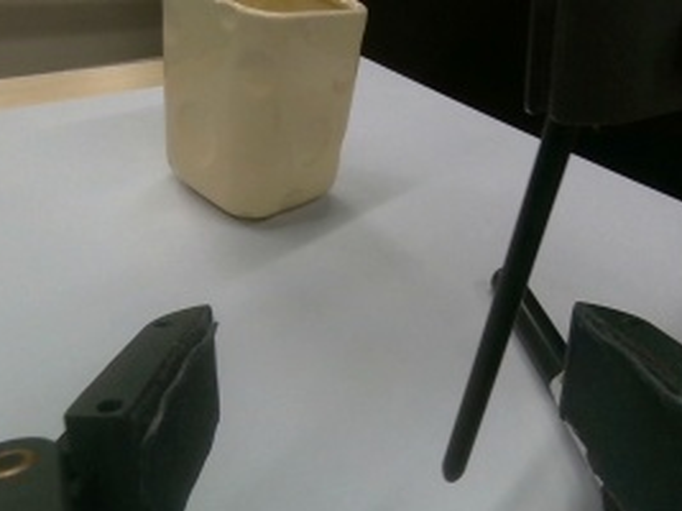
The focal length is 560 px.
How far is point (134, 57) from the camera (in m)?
1.567
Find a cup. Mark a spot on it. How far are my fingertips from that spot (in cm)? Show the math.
Where the fingertips would meet: at (385, 344), depth ≈ 11.4 cm
Cup: at (259, 54), depth ≈ 24.5 cm
Ahead = object depth - fingertip depth = 24.5 - 11.4 = 13.1 cm
Right of the fingertips ≈ -4.4 cm
Down from the fingertips ≈ -11.9 cm
Total distance = sqrt(ahead^2 + right^2 + down^2) = sqrt(13.1^2 + (-4.4)^2 + (-11.9)^2) = 18.2 cm
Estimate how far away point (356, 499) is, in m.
0.192
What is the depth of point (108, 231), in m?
0.280
